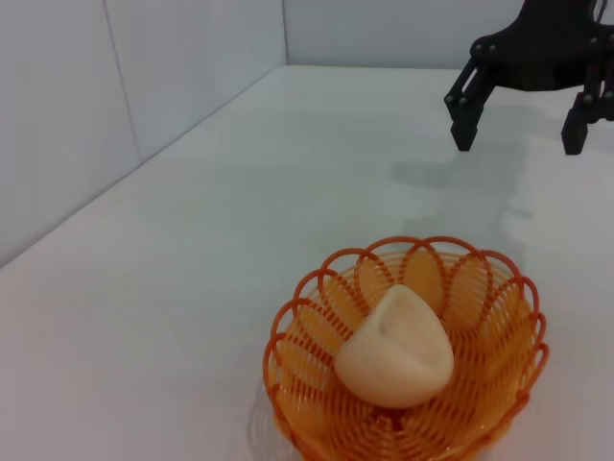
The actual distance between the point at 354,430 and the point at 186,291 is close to 18cm.
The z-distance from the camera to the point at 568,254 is 43cm.
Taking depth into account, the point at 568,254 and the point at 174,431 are 30cm apart.
